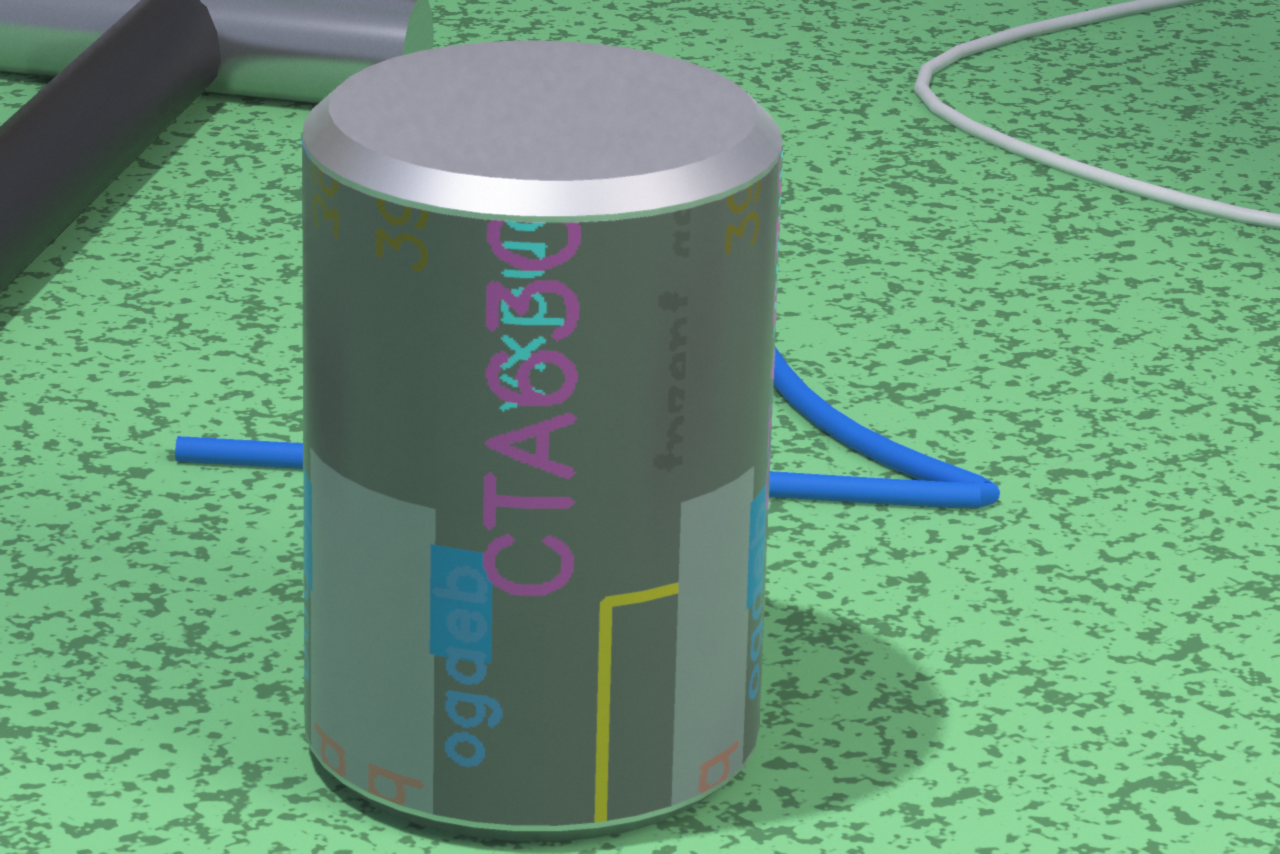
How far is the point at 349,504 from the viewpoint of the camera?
68.7cm

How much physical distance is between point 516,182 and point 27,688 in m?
0.14

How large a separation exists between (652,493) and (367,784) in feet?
0.23

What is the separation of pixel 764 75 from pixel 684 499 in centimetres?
38.0

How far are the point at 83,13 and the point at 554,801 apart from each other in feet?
1.23

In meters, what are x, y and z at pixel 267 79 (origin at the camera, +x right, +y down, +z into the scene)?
(-0.084, -0.079, 1.012)

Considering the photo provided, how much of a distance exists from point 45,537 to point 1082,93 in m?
0.34

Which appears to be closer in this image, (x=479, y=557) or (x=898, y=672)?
(x=479, y=557)

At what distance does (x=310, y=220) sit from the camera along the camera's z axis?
681 millimetres

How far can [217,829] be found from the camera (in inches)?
27.60

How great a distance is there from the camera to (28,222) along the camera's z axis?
0.90 metres

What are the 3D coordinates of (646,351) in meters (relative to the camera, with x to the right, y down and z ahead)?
(0.001, -0.011, 0.667)

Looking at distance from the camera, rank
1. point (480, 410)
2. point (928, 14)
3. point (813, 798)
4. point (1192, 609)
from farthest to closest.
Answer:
point (928, 14) → point (1192, 609) → point (813, 798) → point (480, 410)

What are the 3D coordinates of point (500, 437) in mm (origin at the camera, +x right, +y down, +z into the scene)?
(-21, 2, 669)

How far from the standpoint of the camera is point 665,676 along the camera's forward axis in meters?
0.69

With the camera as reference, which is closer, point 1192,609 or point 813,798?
point 813,798

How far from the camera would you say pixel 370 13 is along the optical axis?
39.58 inches

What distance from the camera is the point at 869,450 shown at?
83.9cm

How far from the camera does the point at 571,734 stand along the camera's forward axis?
2.259 ft

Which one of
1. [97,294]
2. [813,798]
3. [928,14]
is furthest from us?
[928,14]

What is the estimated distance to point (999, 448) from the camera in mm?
848

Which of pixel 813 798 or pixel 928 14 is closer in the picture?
pixel 813 798
